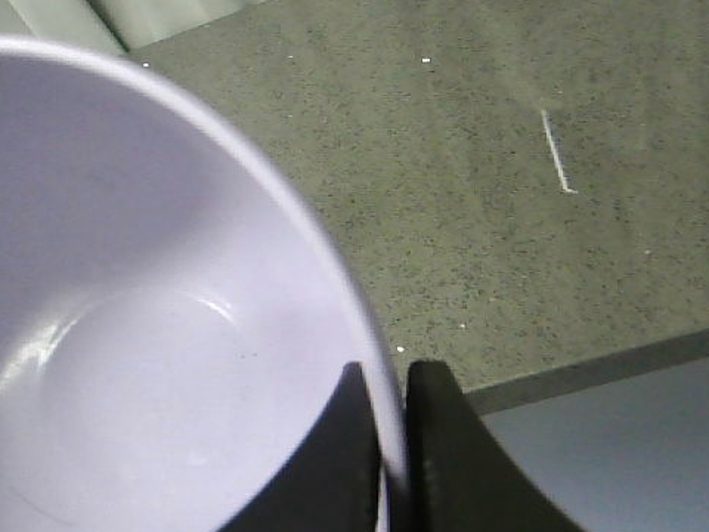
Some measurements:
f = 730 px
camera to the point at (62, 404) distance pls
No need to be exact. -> 17 cm
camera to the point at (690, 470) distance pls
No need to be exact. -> 68 cm
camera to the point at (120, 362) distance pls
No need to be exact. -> 17 cm
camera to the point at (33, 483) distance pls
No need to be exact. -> 16 cm
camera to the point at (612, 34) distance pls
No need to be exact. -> 66 cm
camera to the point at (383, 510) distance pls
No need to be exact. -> 10 cm
